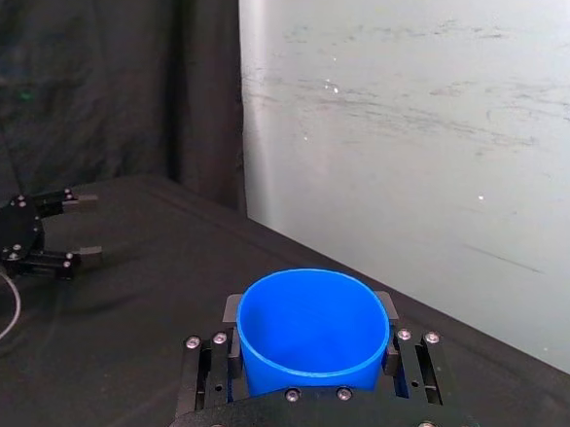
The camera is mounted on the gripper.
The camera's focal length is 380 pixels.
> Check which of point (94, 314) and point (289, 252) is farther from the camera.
Point (289, 252) is deeper.
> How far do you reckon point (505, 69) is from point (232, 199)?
595 mm
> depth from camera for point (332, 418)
Point (332, 418) sits about 113 mm away.
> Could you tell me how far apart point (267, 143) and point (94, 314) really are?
approx 655 mm
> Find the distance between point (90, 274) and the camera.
Its depth is about 474 mm.
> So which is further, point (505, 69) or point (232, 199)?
My answer is point (232, 199).
